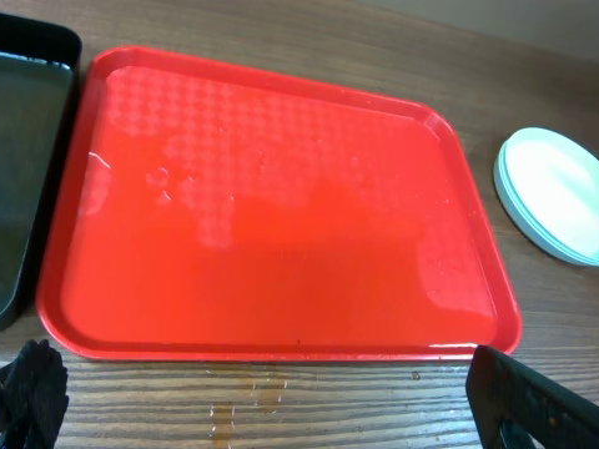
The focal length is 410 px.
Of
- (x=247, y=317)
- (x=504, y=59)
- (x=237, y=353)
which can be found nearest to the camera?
(x=237, y=353)

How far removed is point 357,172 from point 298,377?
0.216 m

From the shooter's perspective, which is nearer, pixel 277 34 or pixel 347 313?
pixel 347 313

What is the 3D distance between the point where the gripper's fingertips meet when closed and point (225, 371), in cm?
20.9

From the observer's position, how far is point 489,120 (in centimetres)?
56.4

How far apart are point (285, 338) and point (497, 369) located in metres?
0.239

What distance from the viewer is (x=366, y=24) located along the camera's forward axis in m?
0.577

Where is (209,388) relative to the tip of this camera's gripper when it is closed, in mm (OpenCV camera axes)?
(-54, 80, 182)

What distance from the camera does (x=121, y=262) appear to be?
29.4 cm

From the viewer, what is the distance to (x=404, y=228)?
41.1 centimetres

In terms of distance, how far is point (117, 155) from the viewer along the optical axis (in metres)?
0.334

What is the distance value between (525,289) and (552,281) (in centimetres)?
4.4

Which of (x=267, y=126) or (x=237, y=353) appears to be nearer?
(x=237, y=353)

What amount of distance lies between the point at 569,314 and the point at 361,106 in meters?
0.312

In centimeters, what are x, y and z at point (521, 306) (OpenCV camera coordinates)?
(21.9, 8.1, 41.8)

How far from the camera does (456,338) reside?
0.370m

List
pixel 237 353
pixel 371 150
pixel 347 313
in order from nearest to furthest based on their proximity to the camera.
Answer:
pixel 237 353 → pixel 347 313 → pixel 371 150

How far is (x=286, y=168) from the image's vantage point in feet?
1.292

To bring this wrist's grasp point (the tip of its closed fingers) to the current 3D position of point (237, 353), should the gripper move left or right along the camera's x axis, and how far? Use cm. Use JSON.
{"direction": "left", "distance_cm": 3.5}

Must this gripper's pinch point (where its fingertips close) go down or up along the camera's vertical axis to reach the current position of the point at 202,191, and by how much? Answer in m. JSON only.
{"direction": "up", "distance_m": 0.063}

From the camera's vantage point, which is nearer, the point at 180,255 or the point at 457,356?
the point at 180,255

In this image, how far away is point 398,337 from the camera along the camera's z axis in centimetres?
34.9

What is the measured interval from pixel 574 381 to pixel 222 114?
42.0 centimetres

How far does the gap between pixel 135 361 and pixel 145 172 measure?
0.157 m

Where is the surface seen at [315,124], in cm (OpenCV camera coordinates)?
(1.6, -10.8, 43.8)

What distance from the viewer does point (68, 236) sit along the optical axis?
0.287 m

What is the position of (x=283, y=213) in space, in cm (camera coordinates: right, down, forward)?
(-1.5, -1.0, 36.8)
